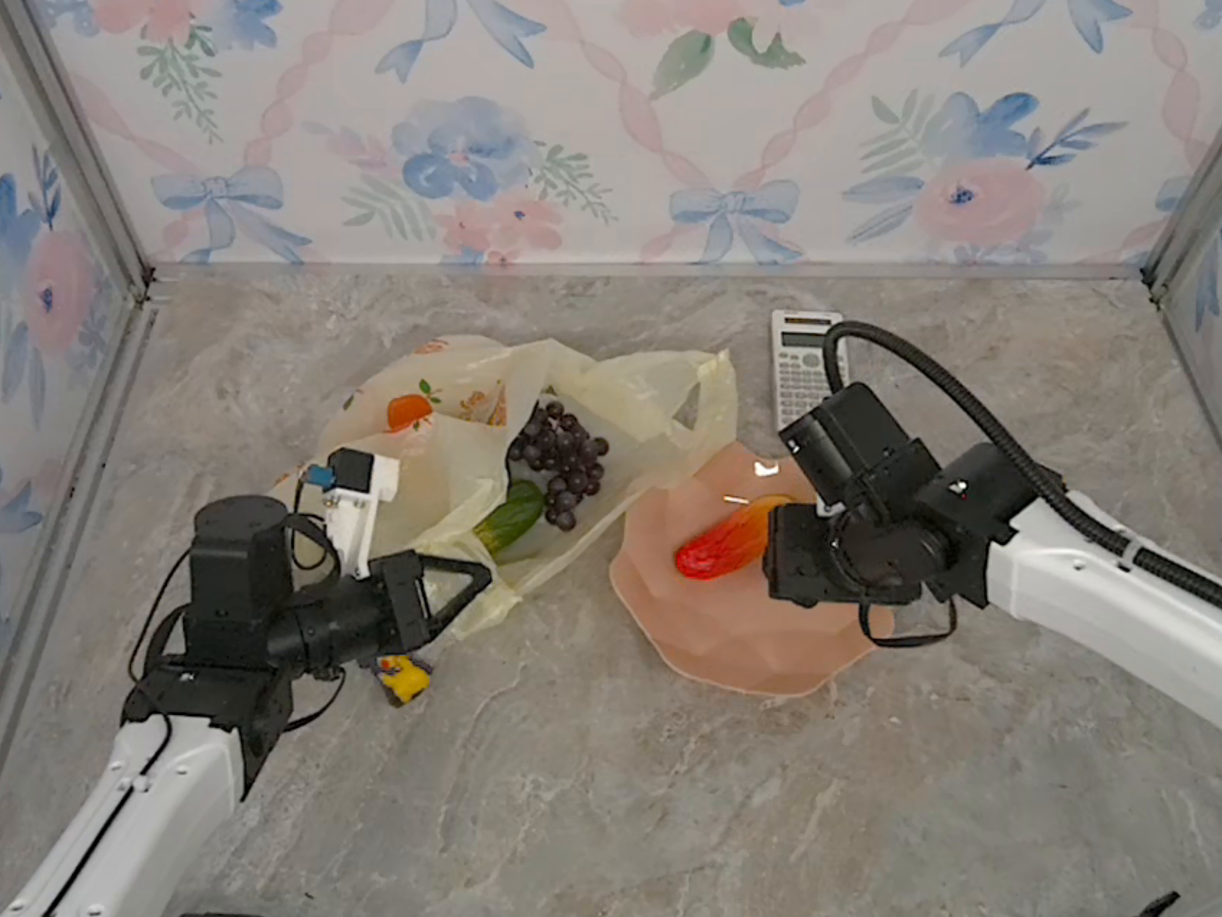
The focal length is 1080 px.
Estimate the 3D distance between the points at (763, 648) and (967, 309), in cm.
50.4
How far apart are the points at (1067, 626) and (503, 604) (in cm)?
39.2
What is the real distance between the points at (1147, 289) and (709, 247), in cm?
51.8
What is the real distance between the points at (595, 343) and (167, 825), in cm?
74.3
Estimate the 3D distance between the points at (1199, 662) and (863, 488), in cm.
20.2
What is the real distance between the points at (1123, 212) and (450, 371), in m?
0.80
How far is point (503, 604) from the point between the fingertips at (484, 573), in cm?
3.3
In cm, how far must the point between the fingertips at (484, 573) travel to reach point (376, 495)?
10.8
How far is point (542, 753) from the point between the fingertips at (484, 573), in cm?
18.4
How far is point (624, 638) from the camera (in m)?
0.96
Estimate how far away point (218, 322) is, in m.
1.21
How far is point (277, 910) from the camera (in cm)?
80.7
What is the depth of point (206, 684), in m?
0.63
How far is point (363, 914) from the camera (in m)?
0.81
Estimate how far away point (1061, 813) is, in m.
0.86
